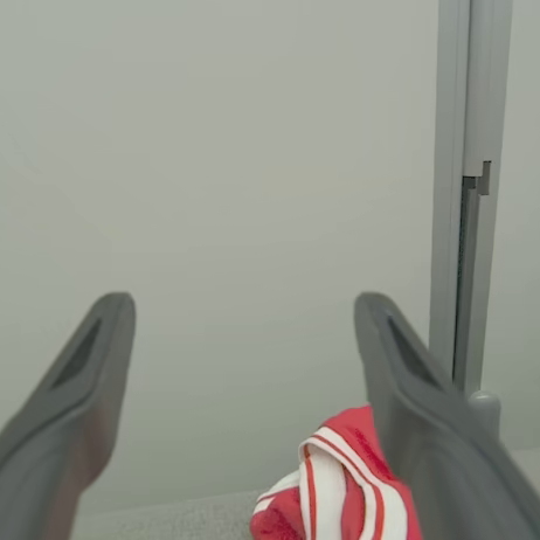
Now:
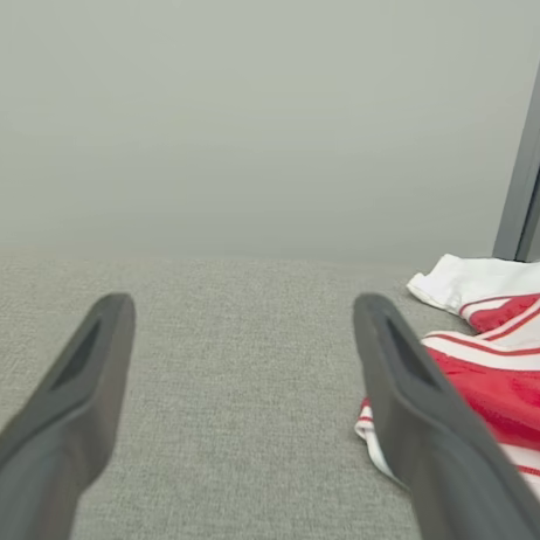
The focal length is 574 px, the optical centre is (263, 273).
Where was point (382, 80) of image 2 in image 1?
[269, 235]
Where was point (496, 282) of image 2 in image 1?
out of view
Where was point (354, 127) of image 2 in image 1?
[248, 290]
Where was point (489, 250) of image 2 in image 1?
hidden
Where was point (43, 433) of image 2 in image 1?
on the gripper
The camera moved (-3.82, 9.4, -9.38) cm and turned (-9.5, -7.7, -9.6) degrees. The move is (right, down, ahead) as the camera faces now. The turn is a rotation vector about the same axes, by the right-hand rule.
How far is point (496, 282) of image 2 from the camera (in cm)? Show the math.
Same point in image 1: out of view, so can't triangulate
Depth ≈ 38.0 cm
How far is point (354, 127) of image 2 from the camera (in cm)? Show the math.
Same point in image 1: (248, 290)
Lens distortion: small
With the camera's turn undone = (248, 290) rotated by (9.5, 7.7, 9.6) degrees = (331, 198)
Parallax in y = 198 − 127 = 71 px
Pixels from centre = 198 − 273 = -75 px
Depth = (focal length × move down − pixels from centre × move ahead) / parallax = (574 × 9.4 − (-75) × (-9.38)) / 71 = (5395.6 − 703.5) / 71 = 4692.1 / 71 = 66.1 cm
